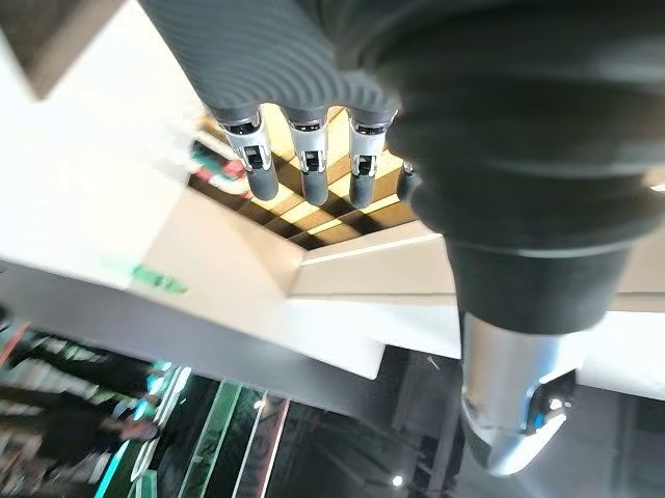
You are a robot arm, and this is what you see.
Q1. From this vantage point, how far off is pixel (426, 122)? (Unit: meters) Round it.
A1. 0.06 meters.

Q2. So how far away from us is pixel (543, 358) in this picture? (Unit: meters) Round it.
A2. 0.08 meters.

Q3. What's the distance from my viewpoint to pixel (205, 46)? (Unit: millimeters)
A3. 74 millimeters.

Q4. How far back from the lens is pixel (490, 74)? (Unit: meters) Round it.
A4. 0.05 meters.

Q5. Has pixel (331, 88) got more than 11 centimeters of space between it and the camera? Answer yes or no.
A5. No.

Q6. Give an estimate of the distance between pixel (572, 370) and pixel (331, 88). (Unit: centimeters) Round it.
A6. 10 centimeters.

